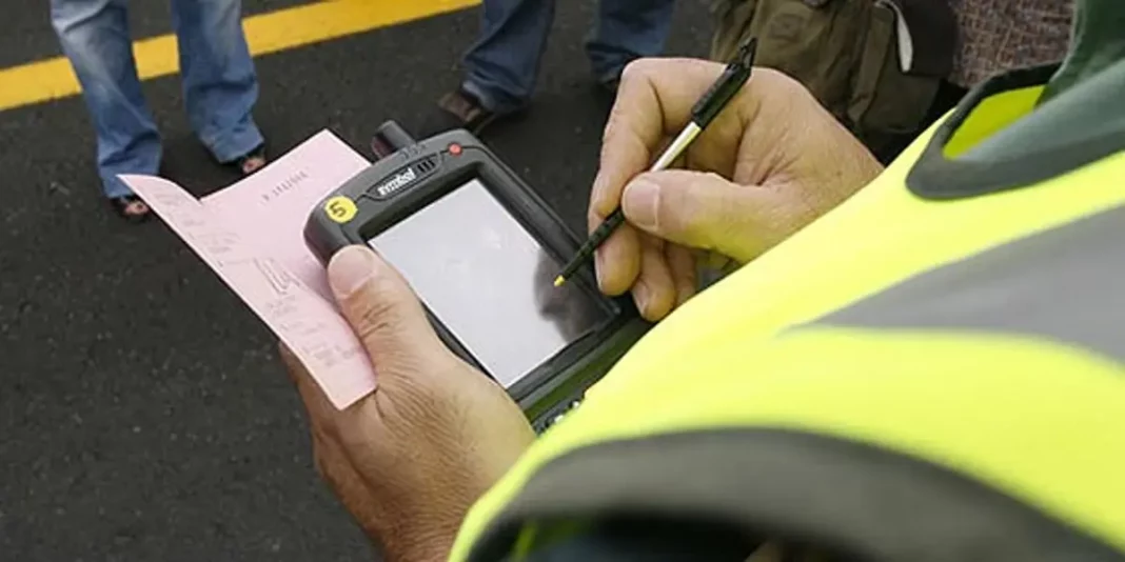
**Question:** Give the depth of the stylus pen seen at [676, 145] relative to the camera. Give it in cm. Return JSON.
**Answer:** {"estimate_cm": 94.2}

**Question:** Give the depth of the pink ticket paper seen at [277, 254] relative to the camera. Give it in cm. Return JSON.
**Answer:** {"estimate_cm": 89.7}

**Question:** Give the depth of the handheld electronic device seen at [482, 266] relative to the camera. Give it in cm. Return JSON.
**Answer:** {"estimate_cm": 93.9}

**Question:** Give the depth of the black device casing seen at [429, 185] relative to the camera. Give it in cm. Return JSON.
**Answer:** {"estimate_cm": 94.8}

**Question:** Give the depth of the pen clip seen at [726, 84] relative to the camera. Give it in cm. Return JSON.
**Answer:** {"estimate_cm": 94.8}

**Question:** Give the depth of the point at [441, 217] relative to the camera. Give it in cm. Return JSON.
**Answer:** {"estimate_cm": 94.1}

